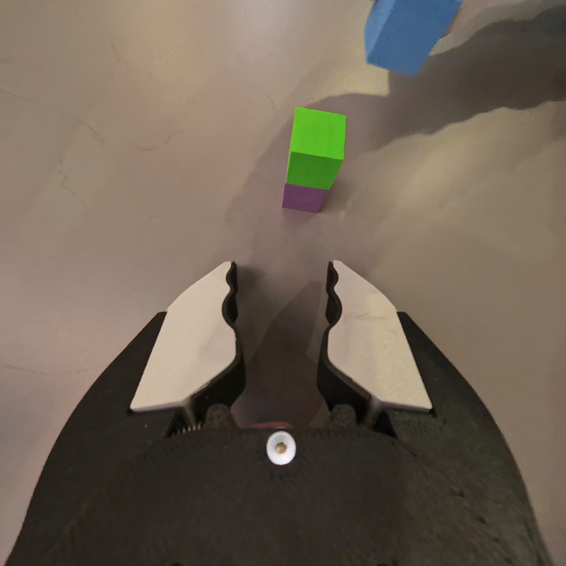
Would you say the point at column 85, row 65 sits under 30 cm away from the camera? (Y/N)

Y

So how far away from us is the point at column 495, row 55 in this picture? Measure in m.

0.209 m

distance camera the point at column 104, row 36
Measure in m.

0.170 m

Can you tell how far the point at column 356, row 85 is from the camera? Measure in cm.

18.6 cm

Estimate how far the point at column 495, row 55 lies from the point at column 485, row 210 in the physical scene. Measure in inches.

6.1 in

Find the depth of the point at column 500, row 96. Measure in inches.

7.9 in

